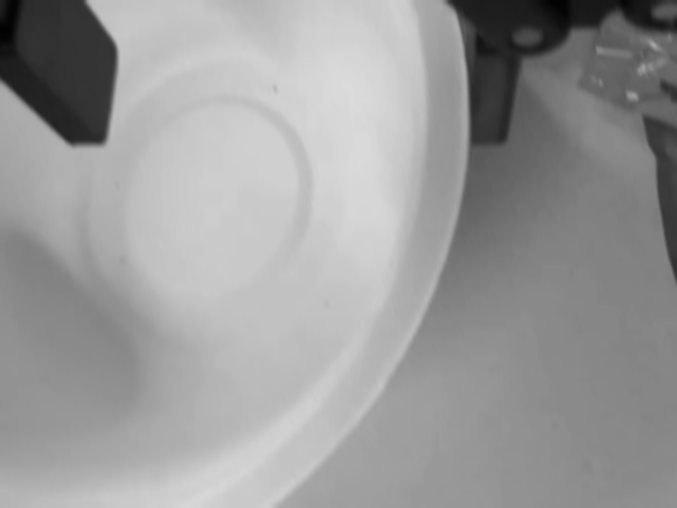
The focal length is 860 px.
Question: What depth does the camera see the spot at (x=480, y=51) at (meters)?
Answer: Approximately 0.125 m

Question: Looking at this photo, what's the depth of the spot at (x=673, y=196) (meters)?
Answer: Approximately 0.162 m

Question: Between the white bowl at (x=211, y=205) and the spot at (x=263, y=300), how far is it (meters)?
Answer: Approximately 0.028 m

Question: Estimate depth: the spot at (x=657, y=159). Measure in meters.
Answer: Approximately 0.165 m

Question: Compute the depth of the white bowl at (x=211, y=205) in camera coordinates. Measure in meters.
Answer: Approximately 0.214 m

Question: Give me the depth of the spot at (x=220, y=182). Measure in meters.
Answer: Approximately 0.214 m

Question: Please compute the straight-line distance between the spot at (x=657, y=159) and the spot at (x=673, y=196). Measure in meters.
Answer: Approximately 0.009 m

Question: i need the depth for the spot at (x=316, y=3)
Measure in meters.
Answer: Approximately 0.209 m

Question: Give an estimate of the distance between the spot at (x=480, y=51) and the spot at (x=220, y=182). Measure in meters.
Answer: Approximately 0.103 m

